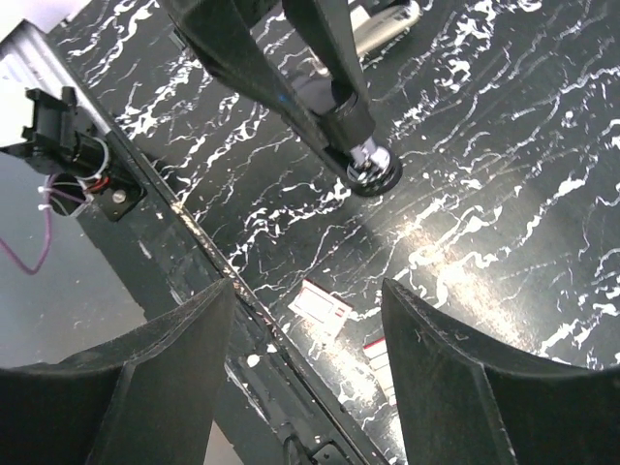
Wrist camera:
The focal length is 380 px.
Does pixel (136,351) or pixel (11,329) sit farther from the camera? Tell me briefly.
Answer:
Between pixel (136,351) and pixel (11,329), the greater distance from the camera belongs to pixel (11,329).
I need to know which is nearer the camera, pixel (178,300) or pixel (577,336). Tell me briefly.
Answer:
Between pixel (178,300) and pixel (577,336), the lens is nearest to pixel (577,336).
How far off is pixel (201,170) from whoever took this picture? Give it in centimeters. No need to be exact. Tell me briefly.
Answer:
From the lens, pixel (201,170) is about 53 cm away.
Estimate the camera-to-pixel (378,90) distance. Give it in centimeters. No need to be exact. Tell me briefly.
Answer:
Measured from the camera, pixel (378,90) is 49 cm away.
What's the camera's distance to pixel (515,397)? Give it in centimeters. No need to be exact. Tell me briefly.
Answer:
Pixel (515,397) has a depth from the camera of 5 cm.
